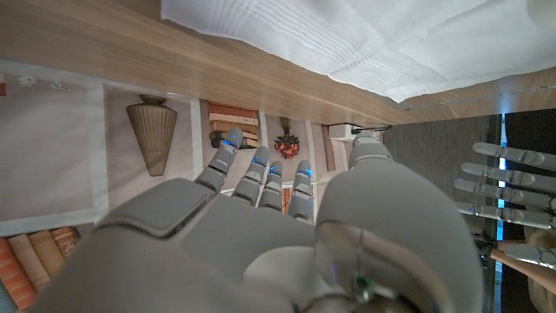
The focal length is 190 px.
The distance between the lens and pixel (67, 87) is 28.2cm.
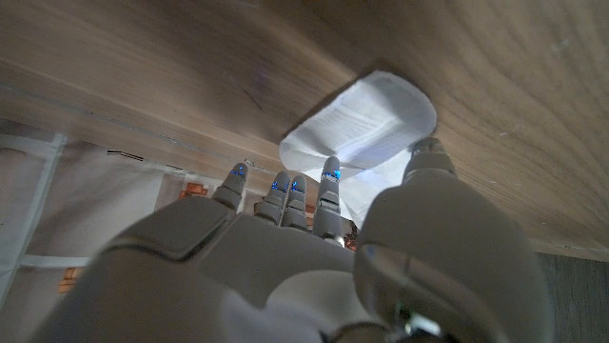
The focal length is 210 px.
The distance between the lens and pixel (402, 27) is 7.5cm.
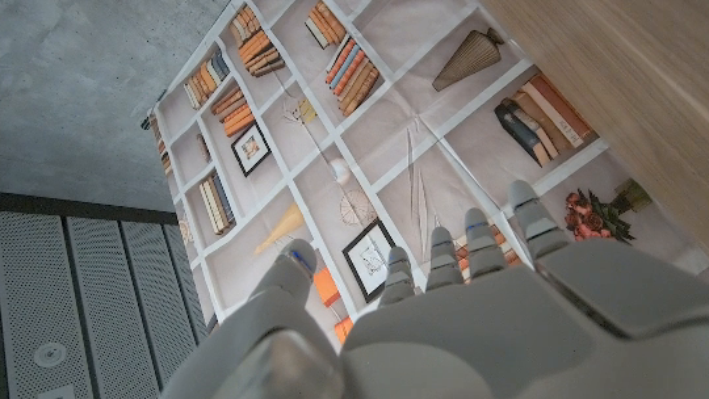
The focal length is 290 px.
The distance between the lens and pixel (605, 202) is 39.9cm.
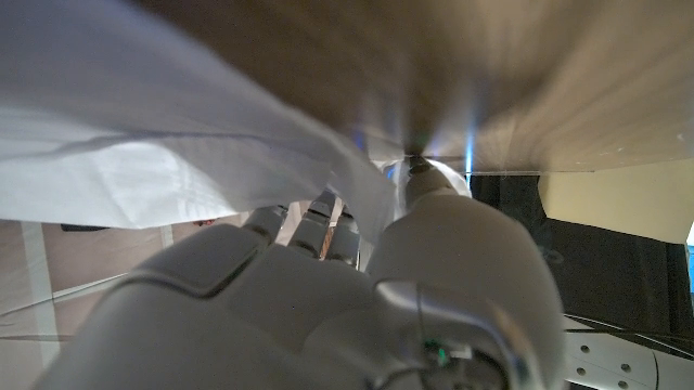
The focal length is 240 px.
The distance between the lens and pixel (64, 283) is 43.9cm.
